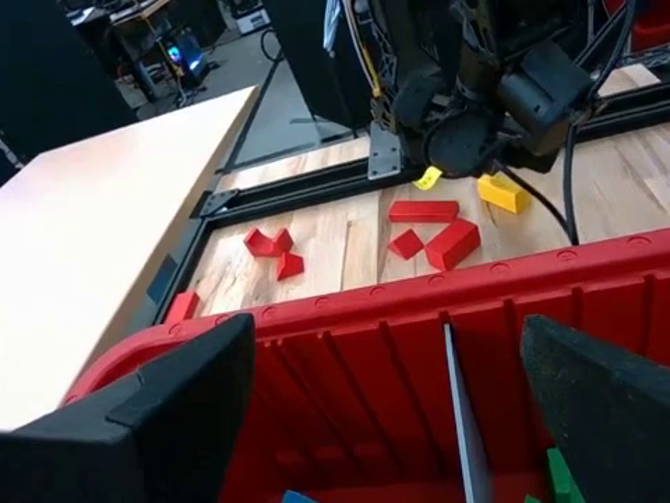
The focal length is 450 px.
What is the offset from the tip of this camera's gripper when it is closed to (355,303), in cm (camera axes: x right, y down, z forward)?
(-0.2, 0.8, 13.6)

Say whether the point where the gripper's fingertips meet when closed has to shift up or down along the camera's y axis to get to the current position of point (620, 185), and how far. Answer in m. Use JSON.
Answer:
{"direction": "up", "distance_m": 0.099}

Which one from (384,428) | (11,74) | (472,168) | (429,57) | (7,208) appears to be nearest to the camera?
(384,428)

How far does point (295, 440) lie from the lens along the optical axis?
13.03 inches

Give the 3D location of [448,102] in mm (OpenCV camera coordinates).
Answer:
(127, -166, 501)

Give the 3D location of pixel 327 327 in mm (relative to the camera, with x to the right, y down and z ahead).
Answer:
(-4, 42, 252)

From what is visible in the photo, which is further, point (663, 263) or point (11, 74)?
point (11, 74)

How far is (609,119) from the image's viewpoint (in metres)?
0.598

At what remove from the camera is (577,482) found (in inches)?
3.26

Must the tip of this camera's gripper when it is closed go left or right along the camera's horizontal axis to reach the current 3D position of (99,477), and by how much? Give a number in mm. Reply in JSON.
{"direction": "left", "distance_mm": 40}

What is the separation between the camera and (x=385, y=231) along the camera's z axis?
612 mm

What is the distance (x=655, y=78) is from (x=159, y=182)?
86.6 cm

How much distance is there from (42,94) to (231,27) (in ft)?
10.466

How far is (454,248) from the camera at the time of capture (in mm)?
512

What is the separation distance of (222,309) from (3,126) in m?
3.027

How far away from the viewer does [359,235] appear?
627mm

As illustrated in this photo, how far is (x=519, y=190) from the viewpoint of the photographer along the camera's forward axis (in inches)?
21.25

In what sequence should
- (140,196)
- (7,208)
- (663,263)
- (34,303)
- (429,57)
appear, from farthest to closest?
(7,208)
(140,196)
(34,303)
(429,57)
(663,263)

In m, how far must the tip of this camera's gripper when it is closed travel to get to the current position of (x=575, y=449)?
0.045

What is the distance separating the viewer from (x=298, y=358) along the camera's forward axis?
0.267 m

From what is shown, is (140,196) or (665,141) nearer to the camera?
(665,141)

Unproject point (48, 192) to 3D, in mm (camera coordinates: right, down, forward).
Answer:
(-678, -140, 1082)

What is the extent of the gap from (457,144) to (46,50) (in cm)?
316.2

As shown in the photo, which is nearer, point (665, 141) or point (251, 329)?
point (251, 329)

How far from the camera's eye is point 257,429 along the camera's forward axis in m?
0.325

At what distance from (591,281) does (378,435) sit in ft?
0.581

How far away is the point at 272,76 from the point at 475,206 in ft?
12.523
